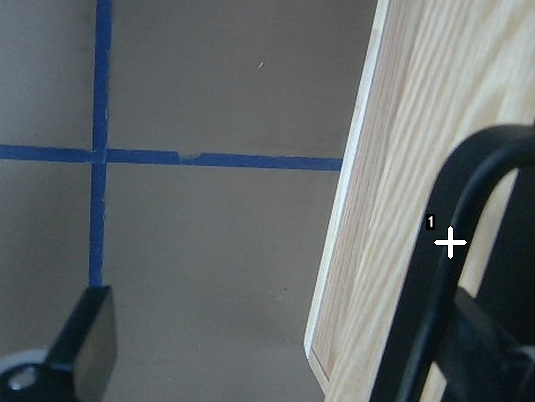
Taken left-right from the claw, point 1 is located 0.040 meters right.
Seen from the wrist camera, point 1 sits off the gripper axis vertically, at 0.029 meters up.
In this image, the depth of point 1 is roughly 0.124 meters.
